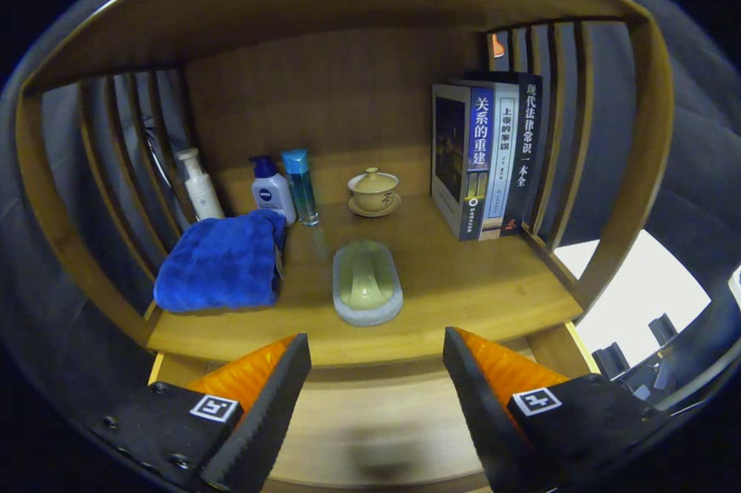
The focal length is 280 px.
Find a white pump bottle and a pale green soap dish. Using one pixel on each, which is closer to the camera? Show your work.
White pump bottle: pixel (198, 183), depth ≈ 36.7 cm
Pale green soap dish: pixel (369, 283), depth ≈ 26.0 cm
Comparison: 26.0 < 36.7
Answer: pale green soap dish
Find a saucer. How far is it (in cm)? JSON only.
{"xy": [375, 214], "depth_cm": 44.1}
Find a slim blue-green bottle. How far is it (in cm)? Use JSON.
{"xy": [301, 187], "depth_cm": 40.6}
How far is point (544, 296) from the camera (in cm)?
27.2
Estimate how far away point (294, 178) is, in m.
0.393
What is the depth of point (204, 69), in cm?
32.8
